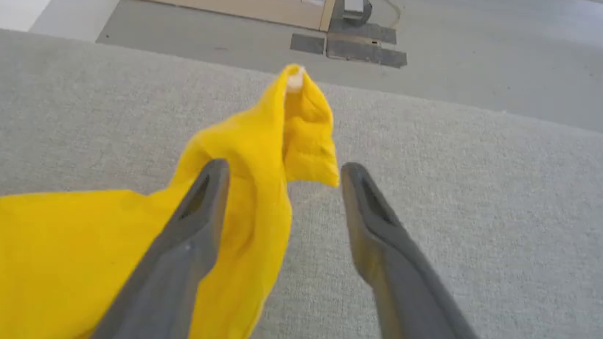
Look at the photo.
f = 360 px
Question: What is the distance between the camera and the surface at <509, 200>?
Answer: 9.7 inches

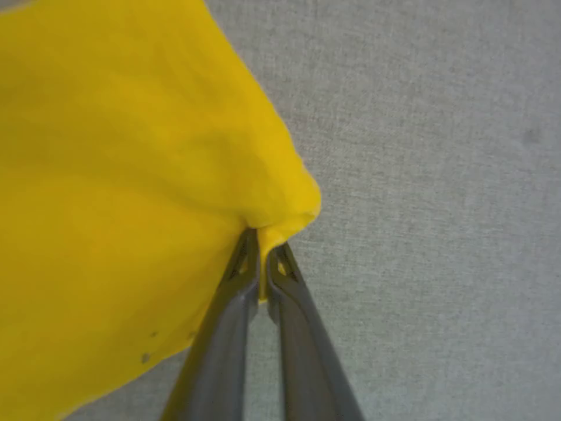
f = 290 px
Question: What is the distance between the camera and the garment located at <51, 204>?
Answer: 3.1 inches

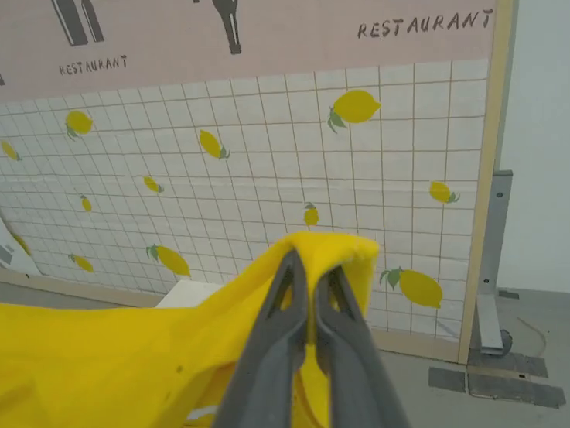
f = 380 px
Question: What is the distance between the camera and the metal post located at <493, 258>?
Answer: 31.8 inches

